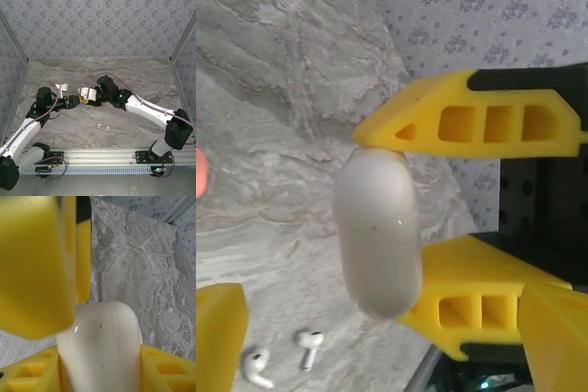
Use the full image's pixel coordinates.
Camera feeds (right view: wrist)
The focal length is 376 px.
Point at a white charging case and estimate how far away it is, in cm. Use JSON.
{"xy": [374, 230], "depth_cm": 8.6}
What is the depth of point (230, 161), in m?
0.340
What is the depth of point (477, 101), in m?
0.106
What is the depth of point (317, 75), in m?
0.504
